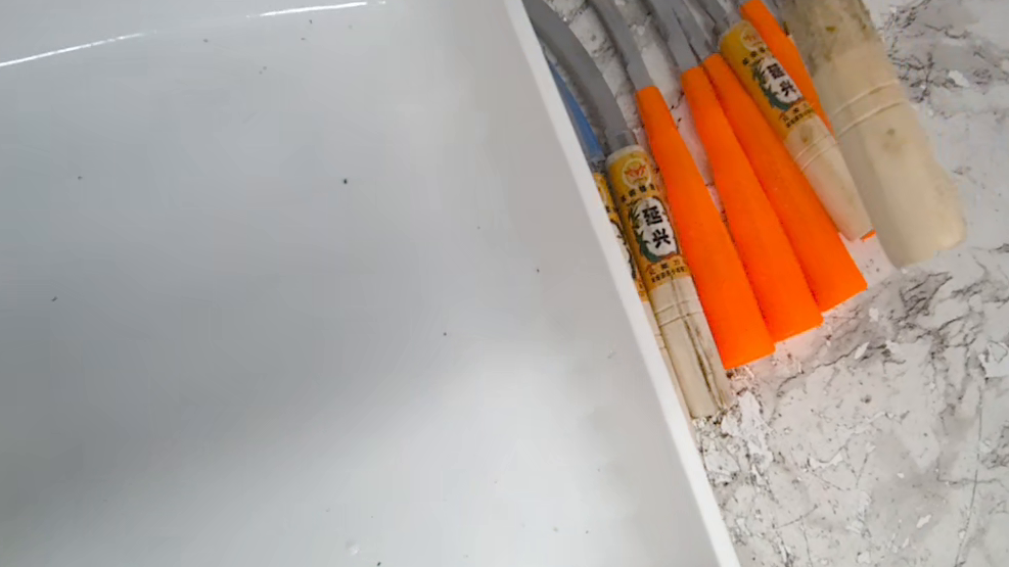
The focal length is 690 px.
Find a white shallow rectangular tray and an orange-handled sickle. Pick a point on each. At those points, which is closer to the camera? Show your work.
White shallow rectangular tray: pixel (209, 369), depth ≈ 27.8 cm
Orange-handled sickle: pixel (835, 280), depth ≈ 35.3 cm
Compare the depths: 27.8 < 35.3
Closer: white shallow rectangular tray
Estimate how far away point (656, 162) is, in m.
0.36
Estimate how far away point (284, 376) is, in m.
0.28
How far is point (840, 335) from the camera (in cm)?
36.8
